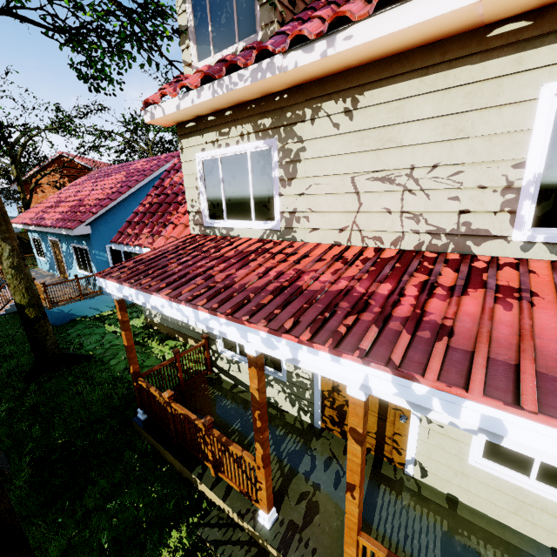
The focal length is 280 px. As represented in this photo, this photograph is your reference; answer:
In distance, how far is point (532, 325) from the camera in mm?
2008

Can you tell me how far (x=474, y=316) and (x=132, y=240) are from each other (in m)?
9.24

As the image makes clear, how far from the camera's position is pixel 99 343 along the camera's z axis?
9.60 meters

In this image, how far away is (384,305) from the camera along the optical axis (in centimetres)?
257

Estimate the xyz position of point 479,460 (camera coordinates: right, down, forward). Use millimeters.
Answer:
(2652, 2400, 3666)

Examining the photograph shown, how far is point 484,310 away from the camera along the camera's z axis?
2.25 m

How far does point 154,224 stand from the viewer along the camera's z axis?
8820 mm

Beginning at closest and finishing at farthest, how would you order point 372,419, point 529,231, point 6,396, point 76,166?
point 529,231
point 372,419
point 6,396
point 76,166

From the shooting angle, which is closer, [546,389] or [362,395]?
[546,389]

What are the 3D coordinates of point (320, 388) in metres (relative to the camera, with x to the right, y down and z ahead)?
(0.76, 1.98, 5.02)

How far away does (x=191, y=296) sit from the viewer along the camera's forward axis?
3.37m

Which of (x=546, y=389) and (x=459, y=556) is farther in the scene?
(x=459, y=556)

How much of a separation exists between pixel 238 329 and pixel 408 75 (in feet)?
10.9

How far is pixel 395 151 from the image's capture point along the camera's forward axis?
3342mm

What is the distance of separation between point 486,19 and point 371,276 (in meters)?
2.54

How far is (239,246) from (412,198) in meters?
2.73

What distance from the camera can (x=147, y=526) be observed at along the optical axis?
4.07 meters

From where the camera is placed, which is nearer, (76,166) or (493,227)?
(493,227)

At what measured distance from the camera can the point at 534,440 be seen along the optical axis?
1.48 m

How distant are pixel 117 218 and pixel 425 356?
1360cm

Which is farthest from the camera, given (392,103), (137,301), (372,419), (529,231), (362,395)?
(372,419)

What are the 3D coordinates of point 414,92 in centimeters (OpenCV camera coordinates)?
(150, -205, 307)

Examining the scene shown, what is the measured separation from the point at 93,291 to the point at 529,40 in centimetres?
1515
